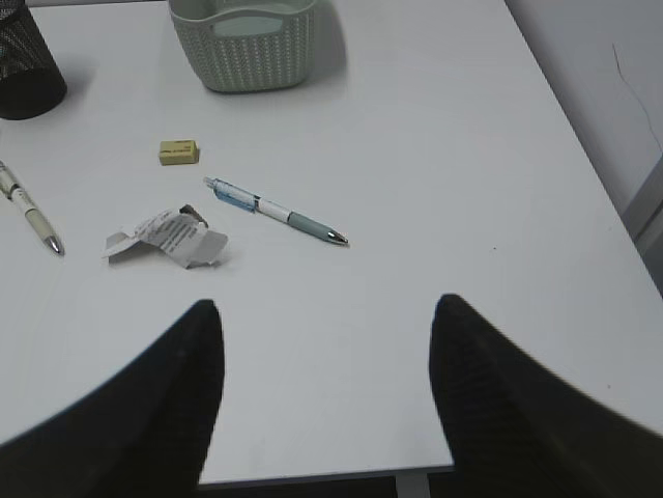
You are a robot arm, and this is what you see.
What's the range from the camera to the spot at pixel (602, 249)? The depth is 0.415 meters.
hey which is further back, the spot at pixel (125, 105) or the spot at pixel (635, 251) The spot at pixel (125, 105), by depth.
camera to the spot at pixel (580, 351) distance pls Roughly 0.362 meters from the viewpoint.
